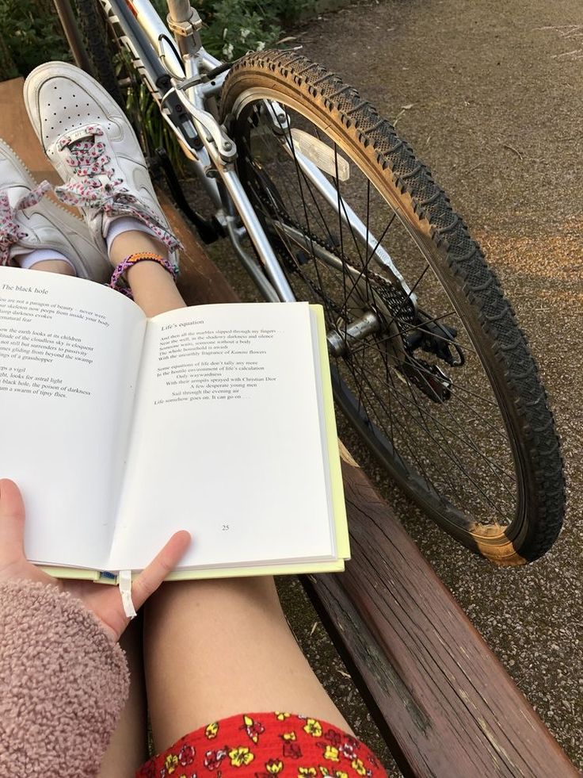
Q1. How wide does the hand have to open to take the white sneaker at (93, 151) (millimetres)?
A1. 96 millimetres.

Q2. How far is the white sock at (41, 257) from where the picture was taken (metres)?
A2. 0.829 metres.

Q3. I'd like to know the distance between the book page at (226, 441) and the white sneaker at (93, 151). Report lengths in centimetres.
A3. 44.0 centimetres.

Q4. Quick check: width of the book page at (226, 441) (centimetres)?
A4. 15.0 centimetres.

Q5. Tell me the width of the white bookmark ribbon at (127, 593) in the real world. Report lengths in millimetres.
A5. 8 millimetres.

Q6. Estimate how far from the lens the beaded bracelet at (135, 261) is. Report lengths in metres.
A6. 0.796 metres.

